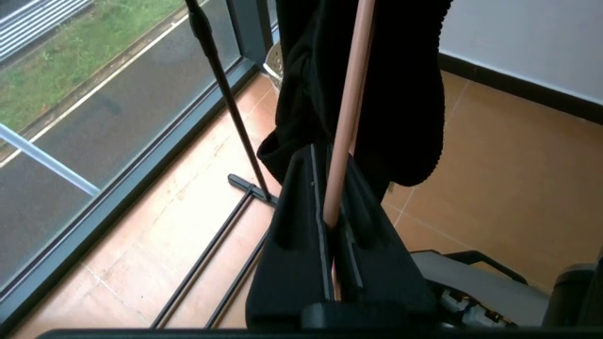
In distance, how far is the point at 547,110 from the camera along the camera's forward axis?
139.4 cm

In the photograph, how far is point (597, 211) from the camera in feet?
3.770

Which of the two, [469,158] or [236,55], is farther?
[236,55]

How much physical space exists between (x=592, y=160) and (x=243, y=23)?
1.623 meters

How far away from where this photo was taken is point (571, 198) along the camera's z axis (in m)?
1.182

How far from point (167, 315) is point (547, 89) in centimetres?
183.0

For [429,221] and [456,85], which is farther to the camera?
[456,85]

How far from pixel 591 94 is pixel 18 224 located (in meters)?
2.268

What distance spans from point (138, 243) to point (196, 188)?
1.027 ft

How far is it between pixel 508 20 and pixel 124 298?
6.230ft

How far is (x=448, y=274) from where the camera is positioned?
832mm

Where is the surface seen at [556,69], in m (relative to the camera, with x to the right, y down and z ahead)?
(1.094, -0.428, 1.279)

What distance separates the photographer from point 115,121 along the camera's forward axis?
118.5 centimetres

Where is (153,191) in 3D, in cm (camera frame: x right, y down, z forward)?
(-64.2, 9.6, 135.3)

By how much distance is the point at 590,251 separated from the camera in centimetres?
108.2

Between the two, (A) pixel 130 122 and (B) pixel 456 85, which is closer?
(A) pixel 130 122

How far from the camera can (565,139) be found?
51.60 inches

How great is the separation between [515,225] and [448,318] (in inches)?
21.52

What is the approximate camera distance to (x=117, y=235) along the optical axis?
126.0 centimetres

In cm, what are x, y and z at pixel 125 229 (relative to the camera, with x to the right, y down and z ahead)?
(-72.0, 24.8, 127.2)

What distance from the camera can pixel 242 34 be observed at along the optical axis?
149.7cm
